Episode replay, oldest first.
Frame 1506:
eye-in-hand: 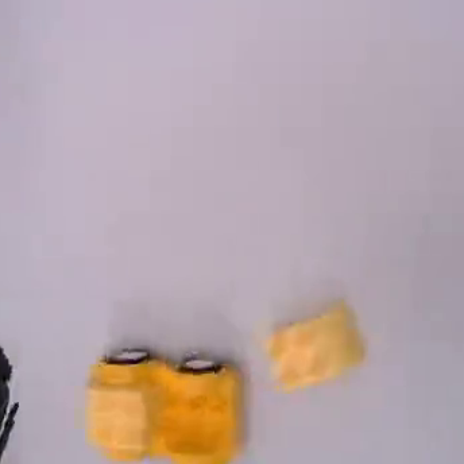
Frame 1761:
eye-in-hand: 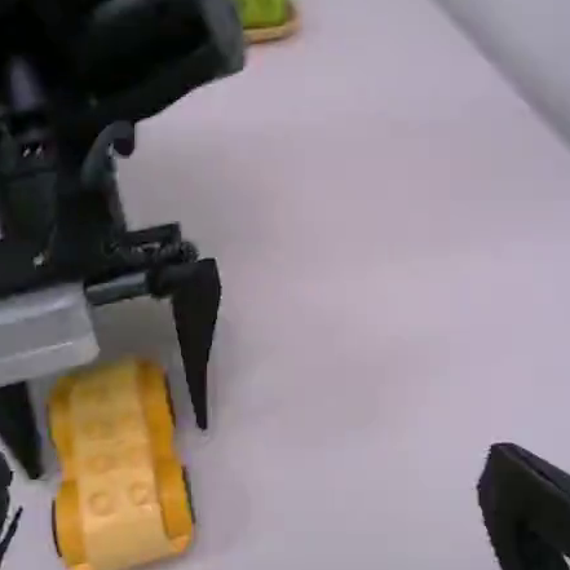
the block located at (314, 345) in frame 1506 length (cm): 5.3
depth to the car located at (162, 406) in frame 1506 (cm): 30.3
